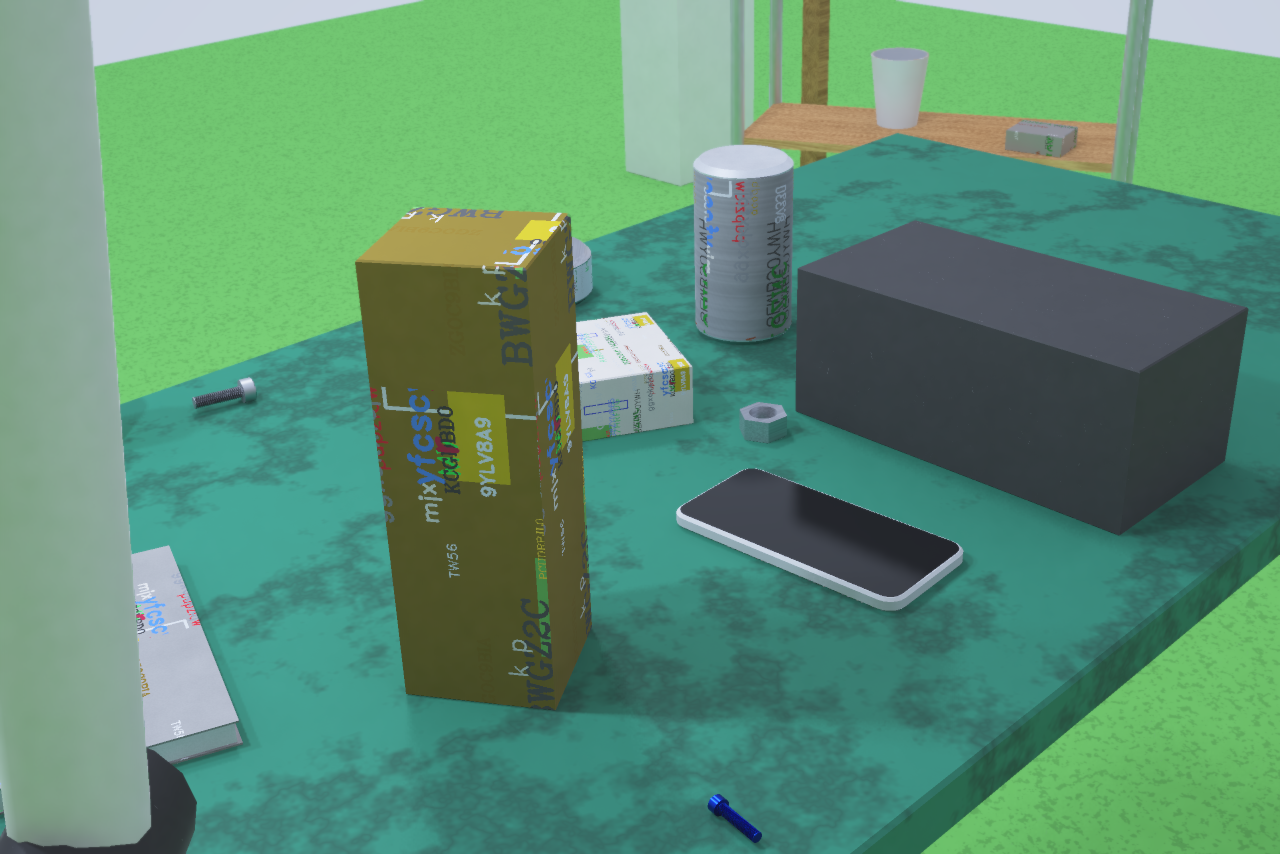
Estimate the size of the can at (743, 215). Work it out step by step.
True size ≈ 13.2 cm
Endpoints: (743, 145), (743, 344)
Apparent size = 344 - 145 = 199 px
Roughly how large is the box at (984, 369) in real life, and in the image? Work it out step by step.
True size ≈ 25.1 cm
Endpoints: (797, 320), (1228, 433)
Apparent size = √((1228 - 797)² + (433 - 320)²) = 446 px
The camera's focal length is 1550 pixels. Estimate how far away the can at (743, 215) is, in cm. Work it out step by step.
Depth = focal length · true size / apparent size = 1550 · 13.2 / 199 = 102.8 cm
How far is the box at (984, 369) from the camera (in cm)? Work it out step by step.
Depth = focal length · true size / apparent size = 1550 · 25.1 / 446 = 87.2 cm
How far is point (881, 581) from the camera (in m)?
0.763
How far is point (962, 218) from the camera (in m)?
1.268
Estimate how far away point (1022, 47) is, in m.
5.166
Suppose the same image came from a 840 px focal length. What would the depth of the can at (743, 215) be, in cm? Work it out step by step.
Depth = focal length · true size / apparent size = 840 · 13.2 / 199 = 55.7 cm
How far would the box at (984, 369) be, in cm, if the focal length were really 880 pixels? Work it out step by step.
Depth = focal length · true size / apparent size = 880 · 25.1 / 446 = 49.5 cm
